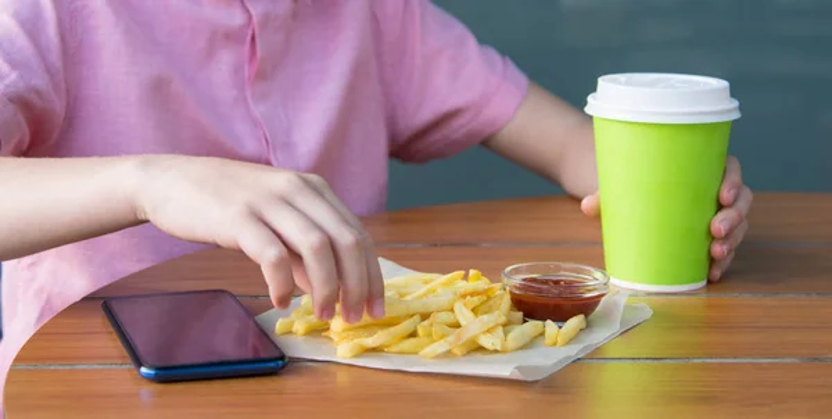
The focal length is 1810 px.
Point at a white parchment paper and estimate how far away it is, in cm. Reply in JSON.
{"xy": [473, 364], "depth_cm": 94.0}
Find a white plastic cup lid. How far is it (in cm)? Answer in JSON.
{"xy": [663, 99], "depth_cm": 106.5}
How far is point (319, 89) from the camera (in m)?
1.37
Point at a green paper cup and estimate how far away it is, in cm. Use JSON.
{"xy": [659, 174], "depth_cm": 108.6}
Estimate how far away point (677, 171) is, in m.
1.08
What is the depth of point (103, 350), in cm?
96.8
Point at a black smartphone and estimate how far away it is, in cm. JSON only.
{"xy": [192, 336], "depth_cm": 96.6}
